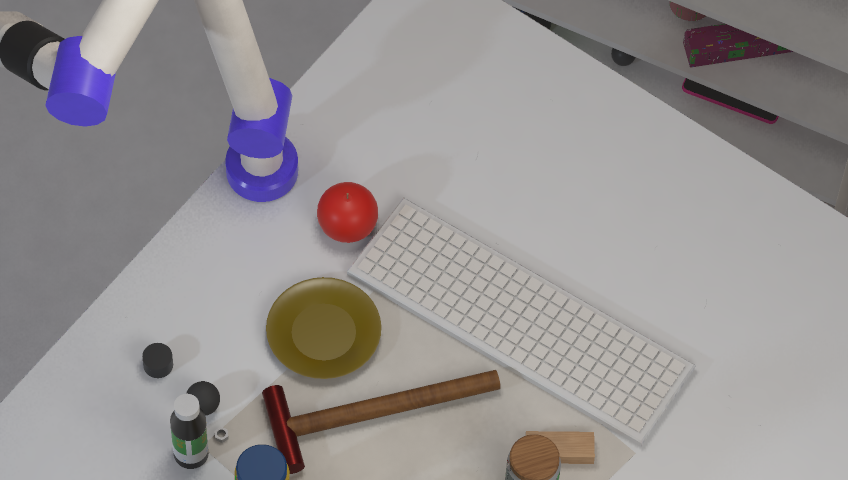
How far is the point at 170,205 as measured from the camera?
5.090m

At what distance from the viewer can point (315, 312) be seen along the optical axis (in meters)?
3.934

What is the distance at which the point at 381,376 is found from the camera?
12.781 ft

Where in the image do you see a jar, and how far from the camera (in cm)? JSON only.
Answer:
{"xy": [533, 459], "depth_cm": 372.7}

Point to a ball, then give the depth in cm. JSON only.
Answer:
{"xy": [205, 396], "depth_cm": 383.1}

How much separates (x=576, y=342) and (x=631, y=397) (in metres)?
0.100

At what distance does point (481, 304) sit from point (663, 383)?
0.248 metres

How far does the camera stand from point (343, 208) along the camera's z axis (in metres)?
3.934

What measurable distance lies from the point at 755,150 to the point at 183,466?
1.442m

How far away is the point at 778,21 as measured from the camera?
4630mm

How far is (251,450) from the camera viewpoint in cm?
368.3

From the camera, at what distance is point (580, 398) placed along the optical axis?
3.870 metres

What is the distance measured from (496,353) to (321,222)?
0.913 feet

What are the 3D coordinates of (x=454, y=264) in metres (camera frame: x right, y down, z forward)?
(0.038, 0.031, 3.958)

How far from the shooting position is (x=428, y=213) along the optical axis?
399.8 cm

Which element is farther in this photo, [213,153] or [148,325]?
[213,153]

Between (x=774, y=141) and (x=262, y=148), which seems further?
(x=774, y=141)

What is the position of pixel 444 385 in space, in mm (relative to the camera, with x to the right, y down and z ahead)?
(25, 179, 3863)

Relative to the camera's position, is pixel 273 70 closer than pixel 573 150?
No
